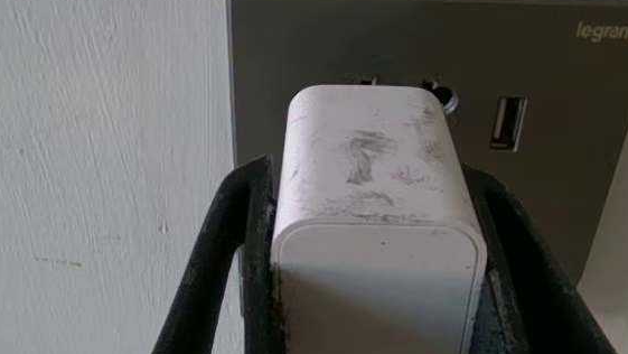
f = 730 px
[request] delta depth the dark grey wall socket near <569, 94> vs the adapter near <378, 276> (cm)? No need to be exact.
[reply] ~6 centimeters
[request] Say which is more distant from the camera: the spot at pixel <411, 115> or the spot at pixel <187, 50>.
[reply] The spot at pixel <187, 50>
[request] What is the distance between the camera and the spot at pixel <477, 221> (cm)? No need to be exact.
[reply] ~10 centimeters
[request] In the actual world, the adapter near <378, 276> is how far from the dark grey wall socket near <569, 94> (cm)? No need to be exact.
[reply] ~8 centimeters
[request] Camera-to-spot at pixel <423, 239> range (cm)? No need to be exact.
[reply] ~9 centimeters
